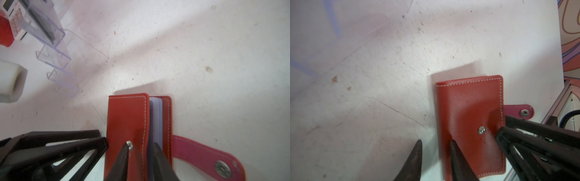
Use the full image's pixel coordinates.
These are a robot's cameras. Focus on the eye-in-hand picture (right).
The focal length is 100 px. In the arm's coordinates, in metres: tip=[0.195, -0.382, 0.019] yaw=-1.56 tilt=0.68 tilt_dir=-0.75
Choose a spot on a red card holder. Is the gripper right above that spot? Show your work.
Red card holder: at (467, 109)
Where the gripper would land: (430, 142)
Gap right in the image ≈ 0.031 m
Gap up in the image ≈ 0.032 m
Image right, in the arm's axes = (cos(yaw), sin(yaw)) = (cos(-1.56), sin(-1.56)) = (0.011, -1.000)
Image up, in the arm's axes = (-sin(yaw), cos(yaw)) = (1.000, 0.011)
Move = gap right × image right + gap up × image up = 0.031 × (0.011, -1.000) + 0.032 × (1.000, 0.011) = (0.032, -0.031) m
Target = tip + move = (0.195, -0.382) + (0.032, -0.031) = (0.227, -0.413) m
Distance to move = √(0.032² + (-0.031)²) = 0.045 m
Lined up (within 0.02 m)? 0.045 ≥ 0.02, so no
